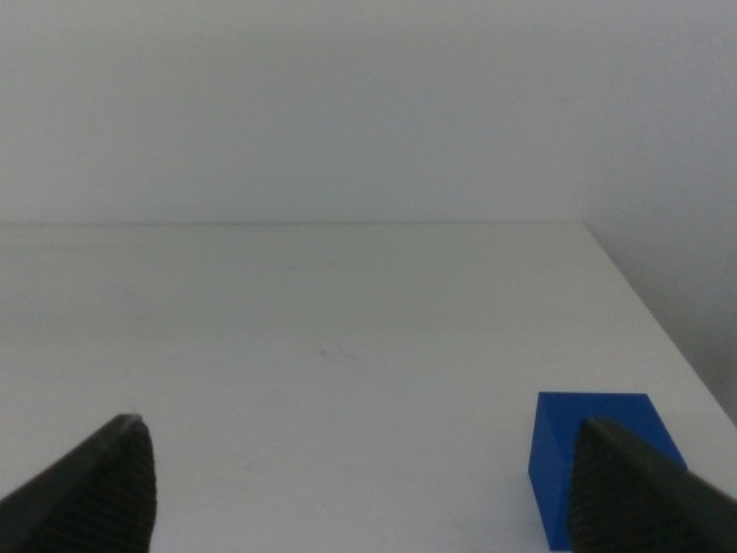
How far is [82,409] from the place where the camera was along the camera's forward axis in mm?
399

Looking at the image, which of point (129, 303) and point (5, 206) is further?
point (5, 206)

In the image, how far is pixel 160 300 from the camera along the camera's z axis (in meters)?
0.512

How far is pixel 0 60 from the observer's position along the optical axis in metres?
0.570

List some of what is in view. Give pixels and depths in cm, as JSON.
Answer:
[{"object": "blue cube", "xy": [556, 446], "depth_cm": 30.7}]

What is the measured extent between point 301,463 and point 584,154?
15.85 inches

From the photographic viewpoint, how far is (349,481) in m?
0.355

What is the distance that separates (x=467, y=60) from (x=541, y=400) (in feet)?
1.145

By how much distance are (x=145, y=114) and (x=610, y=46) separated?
0.396 metres

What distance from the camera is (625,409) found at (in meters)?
0.319

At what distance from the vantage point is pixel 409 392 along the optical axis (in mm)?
421

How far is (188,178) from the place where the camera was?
62.1 centimetres

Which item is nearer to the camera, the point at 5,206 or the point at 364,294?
the point at 364,294

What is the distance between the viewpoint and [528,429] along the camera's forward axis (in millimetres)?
395

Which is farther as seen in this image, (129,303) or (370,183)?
(370,183)

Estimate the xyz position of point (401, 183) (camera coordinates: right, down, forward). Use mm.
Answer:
(30, -84, 631)

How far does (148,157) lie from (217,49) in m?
0.115

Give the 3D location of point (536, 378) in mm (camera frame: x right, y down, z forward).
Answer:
(103, 63, 437)
